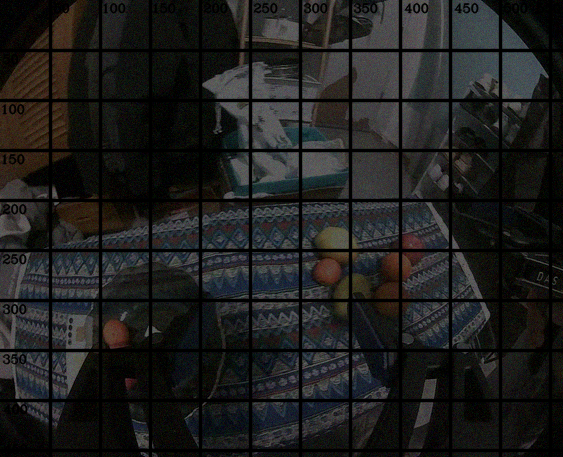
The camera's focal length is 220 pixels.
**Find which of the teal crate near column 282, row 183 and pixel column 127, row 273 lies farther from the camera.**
the teal crate near column 282, row 183

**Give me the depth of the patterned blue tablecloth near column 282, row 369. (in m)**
0.255 m

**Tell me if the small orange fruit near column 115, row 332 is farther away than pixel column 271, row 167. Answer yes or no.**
no

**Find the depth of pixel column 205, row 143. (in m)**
0.539 m

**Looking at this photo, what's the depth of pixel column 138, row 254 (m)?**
0.337 m

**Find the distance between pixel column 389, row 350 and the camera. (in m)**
0.067 m

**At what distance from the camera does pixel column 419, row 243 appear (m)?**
0.386 m

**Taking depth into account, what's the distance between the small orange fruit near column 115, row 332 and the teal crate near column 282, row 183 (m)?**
0.484 m

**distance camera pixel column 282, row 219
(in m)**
0.416 m

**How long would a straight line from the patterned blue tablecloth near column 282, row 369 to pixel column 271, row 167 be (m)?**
0.493 m

